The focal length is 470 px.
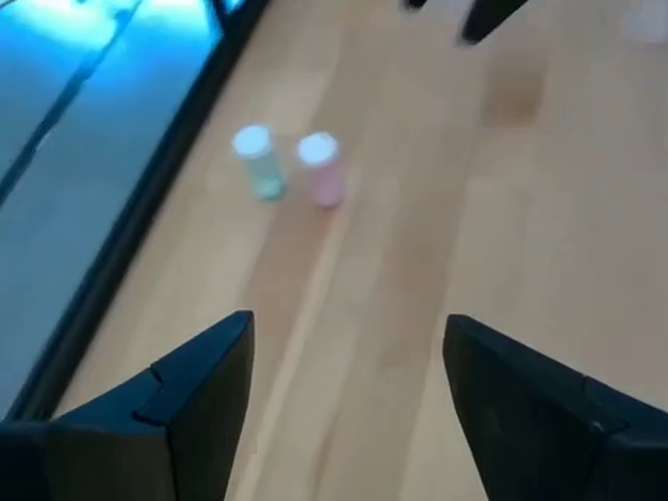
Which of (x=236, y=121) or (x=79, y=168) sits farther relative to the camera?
(x=79, y=168)

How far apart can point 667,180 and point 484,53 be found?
0.616 ft

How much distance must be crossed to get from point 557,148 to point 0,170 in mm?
1962

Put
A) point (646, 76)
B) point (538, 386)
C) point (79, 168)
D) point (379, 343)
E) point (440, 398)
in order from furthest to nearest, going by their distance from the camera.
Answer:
point (79, 168), point (646, 76), point (379, 343), point (440, 398), point (538, 386)

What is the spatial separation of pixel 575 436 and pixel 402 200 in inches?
12.60

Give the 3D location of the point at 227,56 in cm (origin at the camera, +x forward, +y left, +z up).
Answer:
(46.9, 10.8, 19.5)

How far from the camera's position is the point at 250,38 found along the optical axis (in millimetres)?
493

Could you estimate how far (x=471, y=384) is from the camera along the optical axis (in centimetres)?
9.3

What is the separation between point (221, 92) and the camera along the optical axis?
459 millimetres

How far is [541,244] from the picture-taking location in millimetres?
344

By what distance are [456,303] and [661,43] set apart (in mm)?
306

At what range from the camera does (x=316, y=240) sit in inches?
14.50

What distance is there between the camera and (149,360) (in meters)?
0.336

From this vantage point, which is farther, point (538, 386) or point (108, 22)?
point (108, 22)

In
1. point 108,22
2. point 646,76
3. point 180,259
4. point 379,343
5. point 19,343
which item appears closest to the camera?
point 379,343

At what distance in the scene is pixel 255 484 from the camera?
0.290 m

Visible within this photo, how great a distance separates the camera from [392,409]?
0.991 ft

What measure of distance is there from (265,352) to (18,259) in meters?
1.537

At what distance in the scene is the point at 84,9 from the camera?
207.9cm

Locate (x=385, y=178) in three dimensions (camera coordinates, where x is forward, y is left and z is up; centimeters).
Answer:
(38.8, -4.1, 5.8)

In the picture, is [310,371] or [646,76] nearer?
[310,371]

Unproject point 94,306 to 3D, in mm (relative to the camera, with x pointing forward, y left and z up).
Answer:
(349, 183, -42)

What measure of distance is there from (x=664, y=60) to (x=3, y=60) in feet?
8.068
